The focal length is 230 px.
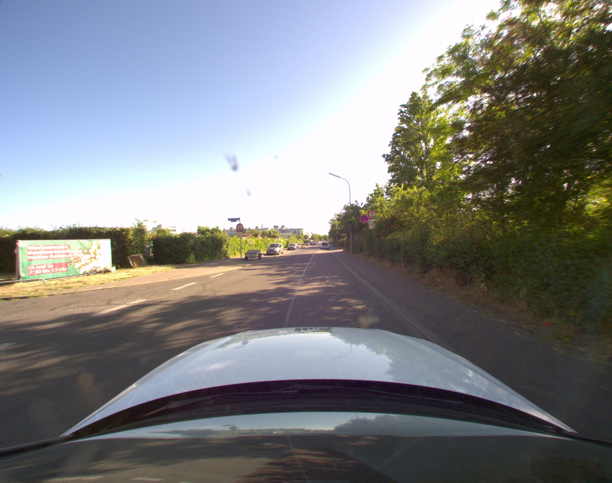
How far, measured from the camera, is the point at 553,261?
11.7ft

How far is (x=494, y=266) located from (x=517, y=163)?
2.47 meters

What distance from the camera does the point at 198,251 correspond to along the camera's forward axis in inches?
707

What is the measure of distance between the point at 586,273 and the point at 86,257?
1789 centimetres

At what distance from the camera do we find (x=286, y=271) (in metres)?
11.7

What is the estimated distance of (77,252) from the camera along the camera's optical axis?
1162 centimetres

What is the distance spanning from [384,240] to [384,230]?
1522mm

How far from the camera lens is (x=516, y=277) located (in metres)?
4.24

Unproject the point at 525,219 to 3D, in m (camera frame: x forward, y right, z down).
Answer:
(4.93, 4.65, -0.43)

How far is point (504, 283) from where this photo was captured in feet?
15.0

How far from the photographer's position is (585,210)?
15.6 feet

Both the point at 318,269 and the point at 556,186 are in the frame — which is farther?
the point at 318,269

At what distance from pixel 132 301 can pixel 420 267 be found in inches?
365

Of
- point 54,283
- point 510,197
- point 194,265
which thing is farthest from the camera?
point 194,265

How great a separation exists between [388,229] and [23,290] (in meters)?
16.1

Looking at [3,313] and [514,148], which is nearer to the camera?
[514,148]

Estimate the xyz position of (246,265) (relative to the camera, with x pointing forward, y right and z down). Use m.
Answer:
(16.00, -4.45, 1.74)

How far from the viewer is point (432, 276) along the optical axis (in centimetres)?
722

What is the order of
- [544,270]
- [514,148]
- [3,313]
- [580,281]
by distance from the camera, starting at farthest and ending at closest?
[3,313]
[544,270]
[580,281]
[514,148]

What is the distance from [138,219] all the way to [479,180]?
172ft

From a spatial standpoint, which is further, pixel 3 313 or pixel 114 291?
pixel 114 291

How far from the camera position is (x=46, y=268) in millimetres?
10505

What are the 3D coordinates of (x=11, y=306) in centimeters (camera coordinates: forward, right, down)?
(656, -856, 189)
